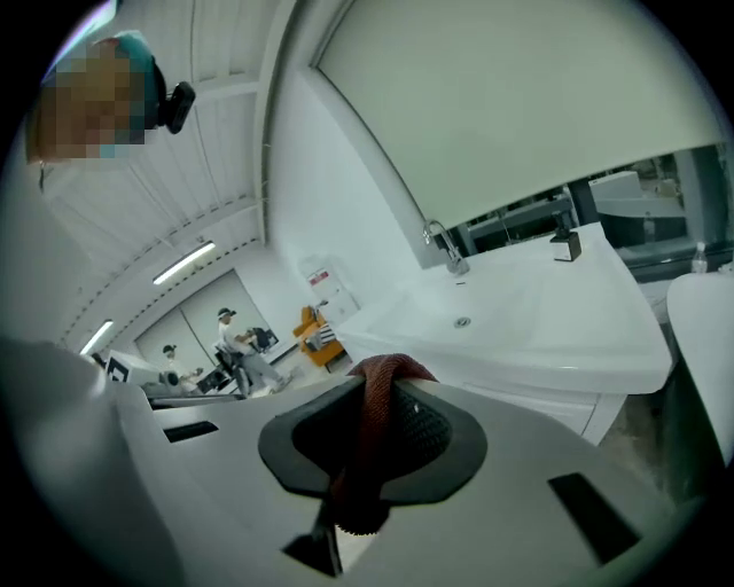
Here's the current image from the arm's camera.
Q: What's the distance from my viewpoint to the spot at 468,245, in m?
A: The camera is 0.952 m from the spot at 468,245.
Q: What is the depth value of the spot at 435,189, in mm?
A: Somewhere near 776 mm.
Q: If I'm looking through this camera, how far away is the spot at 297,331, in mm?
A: Looks like 3174 mm.
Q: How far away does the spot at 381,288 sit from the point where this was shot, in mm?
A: I'd estimate 1292 mm.
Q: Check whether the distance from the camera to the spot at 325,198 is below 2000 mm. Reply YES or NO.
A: YES
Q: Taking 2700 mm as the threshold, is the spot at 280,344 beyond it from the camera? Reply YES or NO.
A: YES
